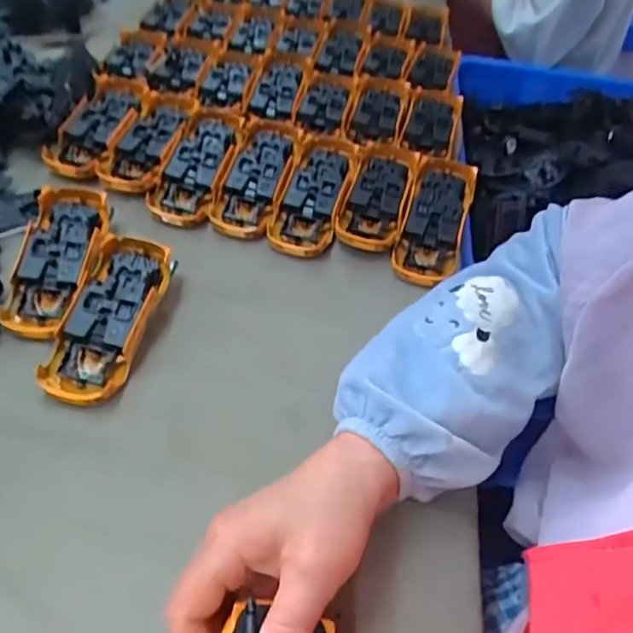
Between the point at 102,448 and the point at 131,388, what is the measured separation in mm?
52

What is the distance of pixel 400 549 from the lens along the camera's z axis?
337 millimetres

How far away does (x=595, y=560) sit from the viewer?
0.853ft

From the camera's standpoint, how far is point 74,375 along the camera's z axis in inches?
16.17

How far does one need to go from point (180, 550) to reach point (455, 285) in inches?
9.08

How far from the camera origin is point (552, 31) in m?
0.791

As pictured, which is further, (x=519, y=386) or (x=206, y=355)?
(x=206, y=355)

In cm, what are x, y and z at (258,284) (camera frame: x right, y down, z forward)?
(-4.7, -2.6, 48.8)

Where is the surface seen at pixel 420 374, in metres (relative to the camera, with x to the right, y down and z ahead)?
(0.057, 0.032, 0.335)

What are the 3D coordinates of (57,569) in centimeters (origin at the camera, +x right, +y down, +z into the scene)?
(-14.0, 13.7, 32.8)

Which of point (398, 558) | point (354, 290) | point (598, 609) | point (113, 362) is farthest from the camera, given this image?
point (354, 290)

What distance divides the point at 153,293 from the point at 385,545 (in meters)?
0.231

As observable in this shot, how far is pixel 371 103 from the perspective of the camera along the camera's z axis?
63.8 centimetres

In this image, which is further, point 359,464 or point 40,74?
point 40,74

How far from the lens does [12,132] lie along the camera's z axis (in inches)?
21.56

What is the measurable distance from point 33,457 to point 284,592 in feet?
0.636

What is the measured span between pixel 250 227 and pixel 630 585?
0.381m

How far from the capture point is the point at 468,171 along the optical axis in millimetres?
536

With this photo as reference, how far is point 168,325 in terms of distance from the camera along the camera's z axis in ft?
1.496

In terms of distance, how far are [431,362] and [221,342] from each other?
17.3cm

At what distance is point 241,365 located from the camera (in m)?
0.441

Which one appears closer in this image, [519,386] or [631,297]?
[631,297]

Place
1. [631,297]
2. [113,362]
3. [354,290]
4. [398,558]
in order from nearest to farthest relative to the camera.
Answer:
[631,297], [398,558], [113,362], [354,290]
